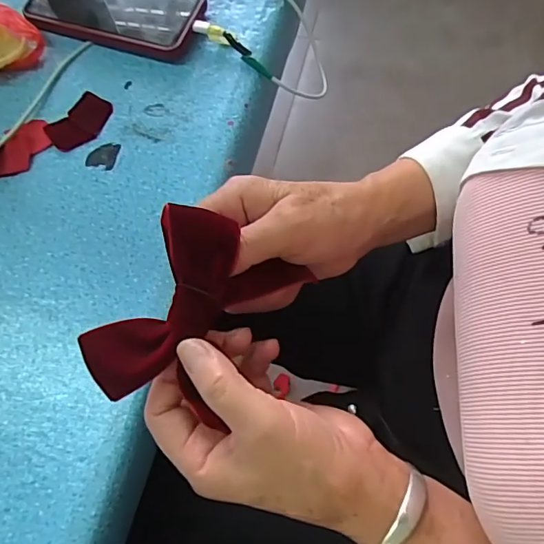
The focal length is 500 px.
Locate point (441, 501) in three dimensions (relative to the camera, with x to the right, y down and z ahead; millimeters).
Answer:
(89, 121, 263)

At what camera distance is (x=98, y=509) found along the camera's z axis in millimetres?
332

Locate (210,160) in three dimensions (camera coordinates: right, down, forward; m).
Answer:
(-0.052, -0.094, 0.418)

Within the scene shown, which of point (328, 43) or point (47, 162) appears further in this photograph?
point (328, 43)

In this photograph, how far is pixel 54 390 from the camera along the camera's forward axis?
1.170 feet

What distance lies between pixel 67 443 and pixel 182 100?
294 mm

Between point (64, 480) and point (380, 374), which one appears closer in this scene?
point (64, 480)

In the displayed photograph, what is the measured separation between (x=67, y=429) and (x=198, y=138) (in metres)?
0.251

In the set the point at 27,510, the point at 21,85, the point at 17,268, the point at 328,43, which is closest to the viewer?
the point at 27,510

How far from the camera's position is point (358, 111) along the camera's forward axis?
124.4cm

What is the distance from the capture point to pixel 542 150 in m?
0.220

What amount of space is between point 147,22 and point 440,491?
1.429ft

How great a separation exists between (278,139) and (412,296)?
0.883 meters

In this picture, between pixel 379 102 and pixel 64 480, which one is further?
pixel 379 102

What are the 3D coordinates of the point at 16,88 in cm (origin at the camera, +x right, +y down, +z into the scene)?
(-23.0, -16.5, 44.8)

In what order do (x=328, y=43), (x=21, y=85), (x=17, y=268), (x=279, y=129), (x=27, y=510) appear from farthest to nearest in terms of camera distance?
(x=328, y=43), (x=279, y=129), (x=21, y=85), (x=17, y=268), (x=27, y=510)

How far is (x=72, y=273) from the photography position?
0.388m

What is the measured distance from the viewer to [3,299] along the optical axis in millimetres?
378

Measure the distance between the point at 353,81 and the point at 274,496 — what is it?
1187 millimetres

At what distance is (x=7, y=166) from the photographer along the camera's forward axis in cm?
41.9

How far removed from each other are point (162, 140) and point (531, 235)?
310mm

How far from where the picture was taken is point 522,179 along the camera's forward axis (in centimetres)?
22.8

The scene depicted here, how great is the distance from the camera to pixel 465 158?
326 mm
